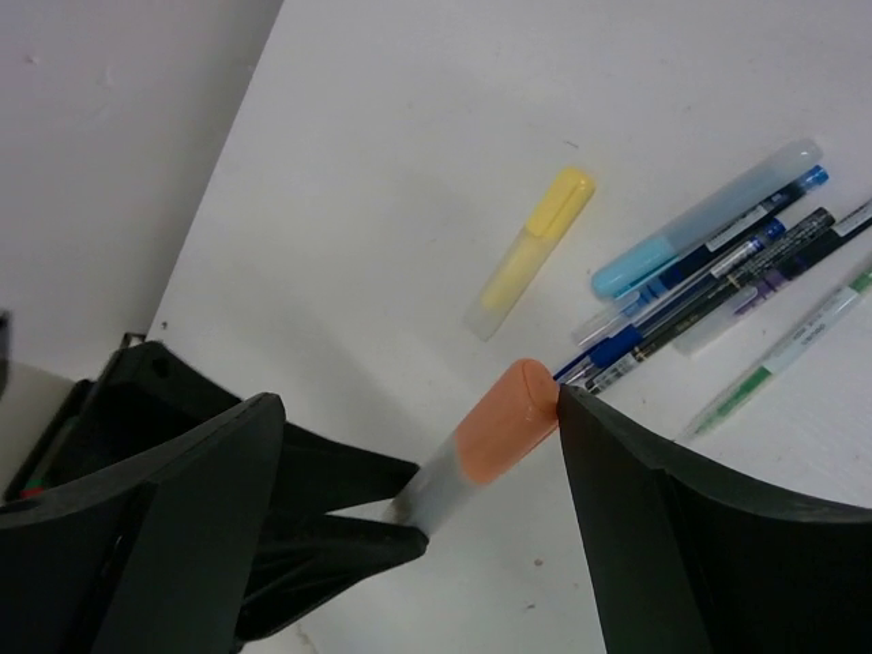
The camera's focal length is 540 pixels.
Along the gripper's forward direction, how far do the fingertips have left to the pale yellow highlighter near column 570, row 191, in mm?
180 mm

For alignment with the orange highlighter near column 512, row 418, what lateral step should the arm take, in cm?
right by 2.7 cm

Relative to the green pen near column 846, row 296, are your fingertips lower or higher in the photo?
lower

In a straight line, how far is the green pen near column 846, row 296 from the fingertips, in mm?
203 mm

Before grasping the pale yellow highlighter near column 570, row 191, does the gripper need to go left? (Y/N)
N

